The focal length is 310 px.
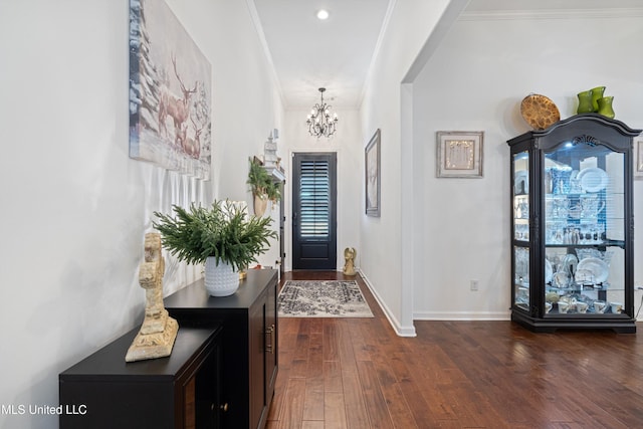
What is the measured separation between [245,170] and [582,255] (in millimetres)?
3547

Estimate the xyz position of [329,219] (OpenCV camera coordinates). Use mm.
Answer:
(153, 102, 6379)

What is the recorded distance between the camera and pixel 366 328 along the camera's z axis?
321 cm

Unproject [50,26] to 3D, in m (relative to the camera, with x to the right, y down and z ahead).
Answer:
(-0.74, -0.52, 0.87)

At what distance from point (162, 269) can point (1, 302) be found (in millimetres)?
382

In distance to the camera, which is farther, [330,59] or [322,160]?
[322,160]

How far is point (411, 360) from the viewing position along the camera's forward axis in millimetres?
2521

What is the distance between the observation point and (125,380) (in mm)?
826

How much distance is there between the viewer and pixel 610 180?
320 centimetres

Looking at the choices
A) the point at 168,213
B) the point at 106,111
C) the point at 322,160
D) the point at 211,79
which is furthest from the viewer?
the point at 322,160

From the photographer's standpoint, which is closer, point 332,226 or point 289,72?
point 289,72

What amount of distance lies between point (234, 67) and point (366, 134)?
10.6ft

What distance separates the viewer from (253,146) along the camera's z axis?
3.48 meters

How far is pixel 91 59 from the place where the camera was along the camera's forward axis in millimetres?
1021

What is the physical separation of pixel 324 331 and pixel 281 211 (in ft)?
10.2

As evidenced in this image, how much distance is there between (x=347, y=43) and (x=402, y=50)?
4.54ft

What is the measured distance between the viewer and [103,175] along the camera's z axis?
1.08 metres

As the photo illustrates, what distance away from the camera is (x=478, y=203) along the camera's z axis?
3.49m

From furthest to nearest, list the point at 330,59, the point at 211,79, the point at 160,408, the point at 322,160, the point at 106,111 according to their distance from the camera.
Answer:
the point at 322,160 > the point at 330,59 > the point at 211,79 > the point at 106,111 > the point at 160,408

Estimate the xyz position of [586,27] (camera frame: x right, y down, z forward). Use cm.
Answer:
(291, -205, 346)

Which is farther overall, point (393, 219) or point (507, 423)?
point (393, 219)

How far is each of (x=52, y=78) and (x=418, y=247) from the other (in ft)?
10.8

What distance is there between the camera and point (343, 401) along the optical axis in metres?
1.96
